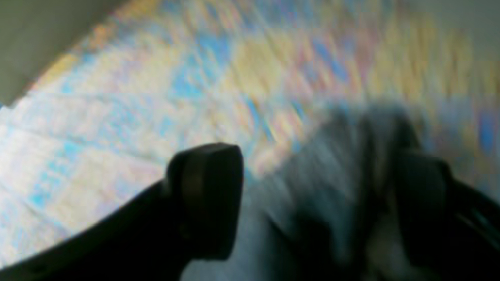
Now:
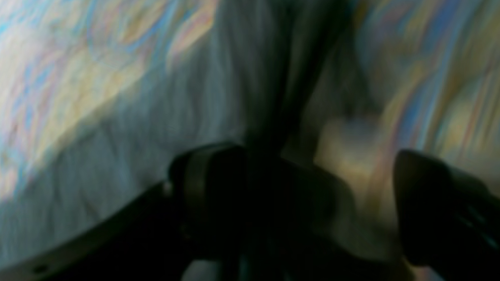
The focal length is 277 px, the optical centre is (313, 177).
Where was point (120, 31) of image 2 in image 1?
hidden
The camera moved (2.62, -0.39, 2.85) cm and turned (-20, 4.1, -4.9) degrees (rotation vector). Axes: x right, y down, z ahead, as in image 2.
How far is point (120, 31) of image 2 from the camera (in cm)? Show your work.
Match in image 1: hidden, so can't triangulate
Depth ≈ 19.3 cm
